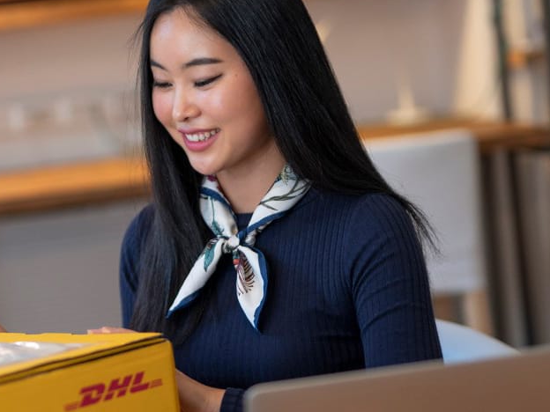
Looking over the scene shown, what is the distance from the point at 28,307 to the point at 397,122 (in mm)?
1297

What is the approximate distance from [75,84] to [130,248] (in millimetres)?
1933

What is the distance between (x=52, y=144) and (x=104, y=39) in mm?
365

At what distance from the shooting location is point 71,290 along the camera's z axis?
143 inches

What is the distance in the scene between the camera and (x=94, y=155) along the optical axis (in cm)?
361

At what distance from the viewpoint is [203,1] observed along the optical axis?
58.9 inches

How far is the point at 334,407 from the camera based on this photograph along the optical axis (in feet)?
3.02

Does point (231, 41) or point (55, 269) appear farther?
point (55, 269)

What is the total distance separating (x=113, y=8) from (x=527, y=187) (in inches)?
55.9

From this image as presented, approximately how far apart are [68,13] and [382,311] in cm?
208

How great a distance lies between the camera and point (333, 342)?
1492 millimetres

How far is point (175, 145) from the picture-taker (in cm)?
164

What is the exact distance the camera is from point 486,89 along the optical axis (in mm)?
3720

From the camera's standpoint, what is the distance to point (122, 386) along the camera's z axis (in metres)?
1.08

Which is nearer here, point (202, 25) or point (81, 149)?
point (202, 25)

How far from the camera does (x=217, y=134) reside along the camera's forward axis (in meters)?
1.52

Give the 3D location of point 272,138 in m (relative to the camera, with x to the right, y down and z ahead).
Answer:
(0.00, -0.09, 1.57)

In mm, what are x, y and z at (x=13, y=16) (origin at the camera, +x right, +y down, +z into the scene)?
(-731, -533, 3222)

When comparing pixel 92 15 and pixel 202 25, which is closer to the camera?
pixel 202 25

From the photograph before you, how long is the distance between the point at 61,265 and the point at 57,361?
2.64 m

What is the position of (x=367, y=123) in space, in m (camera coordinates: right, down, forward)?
(0.30, -0.26, 3.75)
